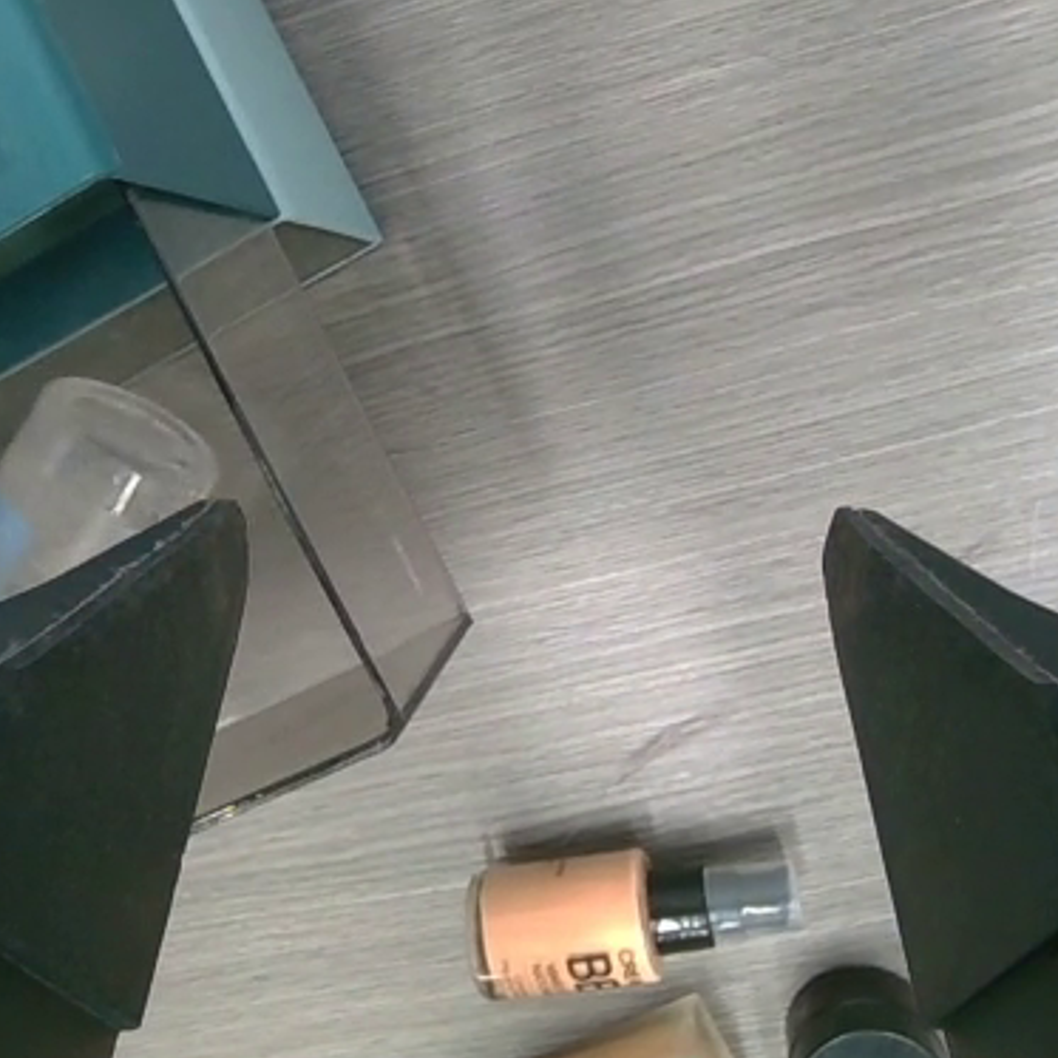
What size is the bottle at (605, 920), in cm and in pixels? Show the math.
Real span ≈ 9.2 cm
Opposite edges: (472, 935), (796, 900)
Apparent span = sqrt((796 - 472)^2 + (935 - 900)^2) = 326 px
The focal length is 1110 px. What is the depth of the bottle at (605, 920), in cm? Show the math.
Distance = focal length * real span / apparent span = 1110 * 9.2 / 326 = 31.3 cm
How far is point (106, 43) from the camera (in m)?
0.207
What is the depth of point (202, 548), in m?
0.134
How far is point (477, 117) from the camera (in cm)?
33.5
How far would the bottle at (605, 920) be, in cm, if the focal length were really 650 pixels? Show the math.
Distance = focal length * real span / apparent span = 650 * 9.2 / 326 = 18.3 cm
